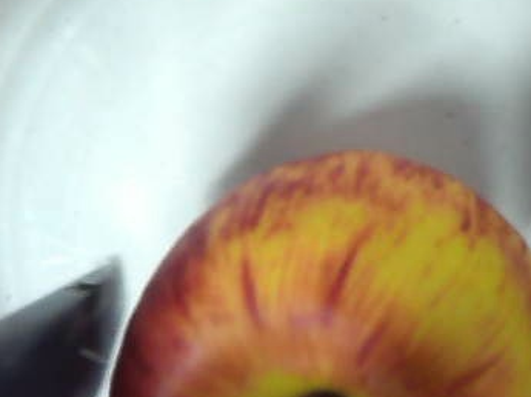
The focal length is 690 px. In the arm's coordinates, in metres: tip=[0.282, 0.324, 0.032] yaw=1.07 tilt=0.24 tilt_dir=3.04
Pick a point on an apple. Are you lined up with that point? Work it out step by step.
Apple: at (342, 342)
Going straight down, the gripper lands at: (344, 281)
Offset right in the picture ≈ 0.004 m
Offset up in the picture ≈ 0.010 m, after correcting for the viewing angle (in raw pixels, the point is below the landing spot)
Picture right, in the arm's axes = (cos(yaw), sin(yaw)) = (cos(1.07), sin(1.07)) = (0.480, 0.877)
Picture up, in the arm's axes = (-sin(yaw), cos(yaw)) = (-0.877, 0.480)
Move = offset right * picture right + offset up * picture up = 0.004 * (0.480, 0.877) + 0.010 * (-0.877, 0.480) = (-0.007, 0.008) m
New position = tip + move = (0.282, 0.324) + (-0.007, 0.008) = (0.275, 0.332) m
Length of the move = sqrt((-0.007)^2 + 0.008^2) = 0.011 m
Lined up (within 0.02 m)? 0.011 < 0.02, so yes
